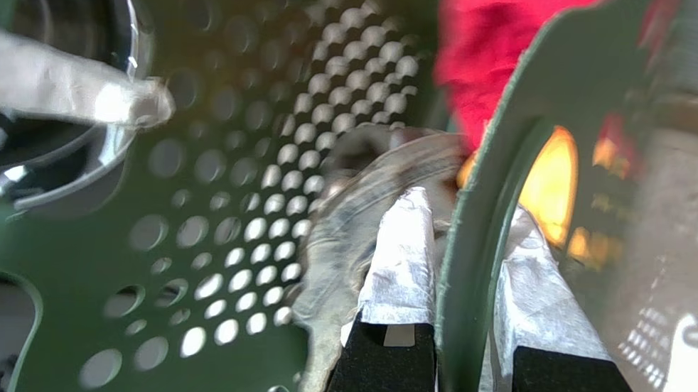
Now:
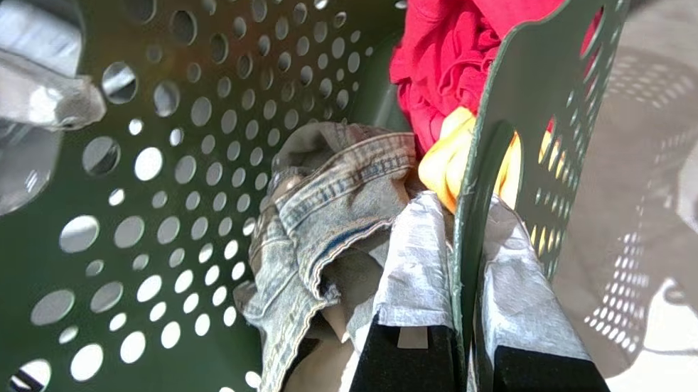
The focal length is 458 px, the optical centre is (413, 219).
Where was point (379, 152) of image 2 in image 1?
[427, 152]
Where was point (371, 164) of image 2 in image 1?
[418, 165]
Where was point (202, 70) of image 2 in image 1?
[256, 76]
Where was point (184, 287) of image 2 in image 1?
[239, 286]
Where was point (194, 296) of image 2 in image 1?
[249, 295]
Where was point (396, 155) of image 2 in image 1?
[445, 155]
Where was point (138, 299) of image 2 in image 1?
[197, 296]
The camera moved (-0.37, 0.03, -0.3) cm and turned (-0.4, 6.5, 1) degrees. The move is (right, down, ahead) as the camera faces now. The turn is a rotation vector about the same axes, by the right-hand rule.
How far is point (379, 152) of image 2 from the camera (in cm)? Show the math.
In image 1: (427, 152)
Lens distortion: small
Without the rotation = (427, 152) rotated by (0.4, -6.5, -1) degrees = (374, 149)
Disparity in x = 374 - 379 = -5 px, too small to triangulate
Depth by eye ≈ 32.0 cm
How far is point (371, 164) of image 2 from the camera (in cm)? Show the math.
In image 1: (418, 165)
Lens distortion: small
Without the rotation = (418, 165) rotated by (0.4, -6.5, -1) degrees = (365, 162)
Disparity in x = 365 - 371 = -6 px, too small to triangulate
Depth by eye ≈ 31.6 cm
